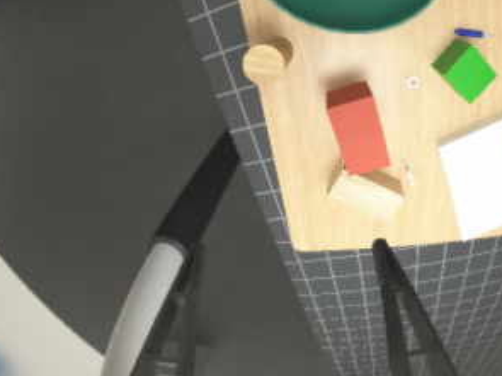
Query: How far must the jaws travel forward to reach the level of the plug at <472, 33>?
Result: Something like 22.5 cm.
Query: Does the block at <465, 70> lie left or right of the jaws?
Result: Going by the photo, right.
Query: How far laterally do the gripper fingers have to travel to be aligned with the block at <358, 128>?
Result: Roughly 7.8 cm to the right.
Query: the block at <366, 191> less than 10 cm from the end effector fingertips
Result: No.
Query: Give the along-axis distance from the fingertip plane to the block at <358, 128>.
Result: Around 16.5 cm forward.
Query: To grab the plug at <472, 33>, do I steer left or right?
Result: Going by the photo, right.
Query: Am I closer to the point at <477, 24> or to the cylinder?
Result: Pretty sure it's the cylinder.
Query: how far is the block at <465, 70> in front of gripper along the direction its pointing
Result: 18.1 cm or so.
